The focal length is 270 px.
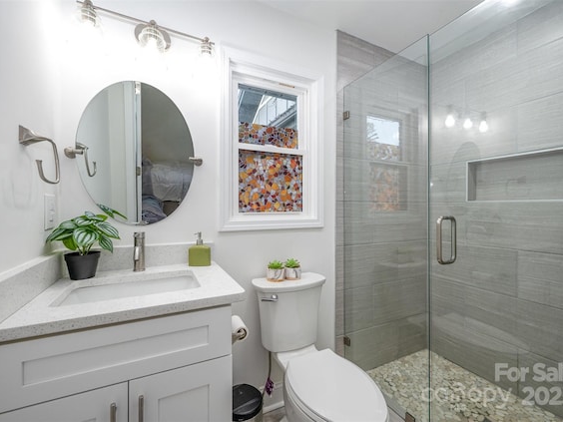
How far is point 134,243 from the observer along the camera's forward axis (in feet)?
4.21

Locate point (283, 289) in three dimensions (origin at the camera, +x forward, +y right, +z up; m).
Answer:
(1.45, 0.01, -0.42)

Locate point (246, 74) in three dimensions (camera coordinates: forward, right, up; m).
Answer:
(1.63, -0.21, 0.82)

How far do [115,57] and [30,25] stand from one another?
368mm

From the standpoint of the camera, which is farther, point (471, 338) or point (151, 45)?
point (471, 338)

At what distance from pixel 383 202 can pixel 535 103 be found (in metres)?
0.88

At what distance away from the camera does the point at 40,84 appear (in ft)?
3.41

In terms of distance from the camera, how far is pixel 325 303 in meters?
1.85

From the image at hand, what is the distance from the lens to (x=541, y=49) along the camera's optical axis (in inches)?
53.1

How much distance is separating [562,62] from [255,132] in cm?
155

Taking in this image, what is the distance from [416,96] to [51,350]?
2.01 meters

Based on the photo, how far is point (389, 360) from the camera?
1.80 meters

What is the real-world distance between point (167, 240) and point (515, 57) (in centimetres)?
205

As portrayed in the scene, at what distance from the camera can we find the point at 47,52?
1101mm

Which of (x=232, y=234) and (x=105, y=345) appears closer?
(x=105, y=345)

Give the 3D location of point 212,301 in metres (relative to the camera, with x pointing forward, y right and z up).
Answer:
(0.92, -0.23, -0.31)

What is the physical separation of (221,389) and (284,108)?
158 cm

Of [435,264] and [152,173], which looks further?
[435,264]

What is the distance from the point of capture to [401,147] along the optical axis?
1.74 metres

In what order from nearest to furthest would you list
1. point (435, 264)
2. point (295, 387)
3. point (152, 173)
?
point (295, 387), point (152, 173), point (435, 264)

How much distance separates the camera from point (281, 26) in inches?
67.2

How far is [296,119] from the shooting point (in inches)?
72.3

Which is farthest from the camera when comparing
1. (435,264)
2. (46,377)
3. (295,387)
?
(435,264)
